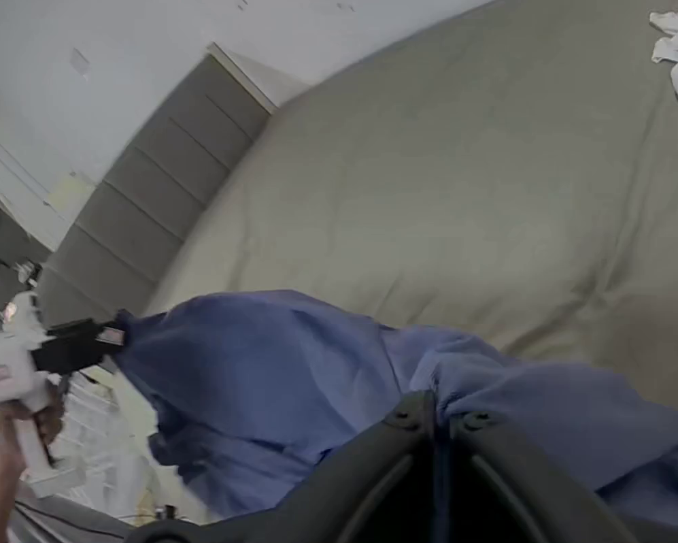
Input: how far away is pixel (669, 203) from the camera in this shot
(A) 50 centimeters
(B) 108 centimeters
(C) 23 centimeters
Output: (C)
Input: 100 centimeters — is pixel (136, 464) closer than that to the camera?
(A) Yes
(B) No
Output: (B)
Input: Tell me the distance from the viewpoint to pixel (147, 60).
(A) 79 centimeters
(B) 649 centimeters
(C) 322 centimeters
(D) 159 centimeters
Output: (D)
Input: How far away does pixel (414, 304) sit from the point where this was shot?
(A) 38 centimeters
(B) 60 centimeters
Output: (A)
